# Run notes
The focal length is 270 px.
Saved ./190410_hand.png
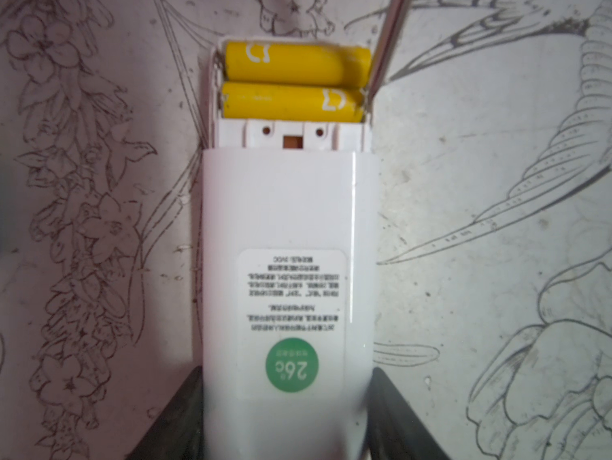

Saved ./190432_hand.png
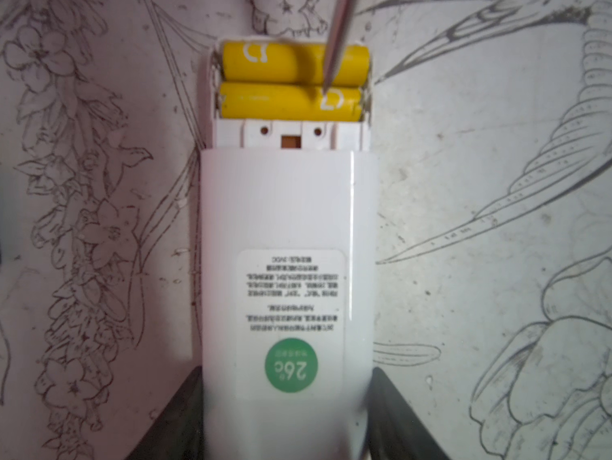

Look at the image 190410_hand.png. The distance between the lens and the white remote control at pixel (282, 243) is 77 millimetres.
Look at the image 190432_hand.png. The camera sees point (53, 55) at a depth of 87 millimetres.
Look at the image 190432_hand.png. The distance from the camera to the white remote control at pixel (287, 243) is 78 millimetres.
